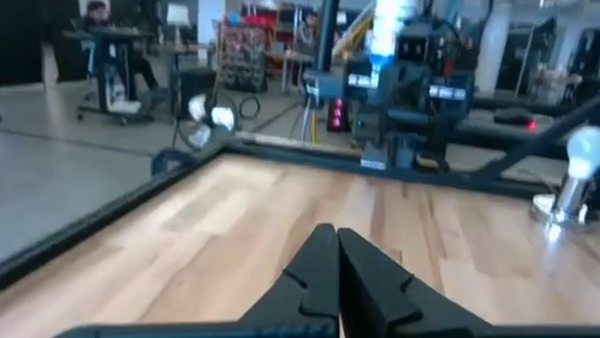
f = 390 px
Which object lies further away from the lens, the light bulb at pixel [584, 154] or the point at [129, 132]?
the point at [129, 132]
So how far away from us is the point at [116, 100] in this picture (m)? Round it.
approx. 3.4 meters
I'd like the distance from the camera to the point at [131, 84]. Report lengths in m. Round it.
approx. 3.4 meters
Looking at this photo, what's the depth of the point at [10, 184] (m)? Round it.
approx. 2.0 meters
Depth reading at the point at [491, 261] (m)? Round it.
approx. 0.4 meters
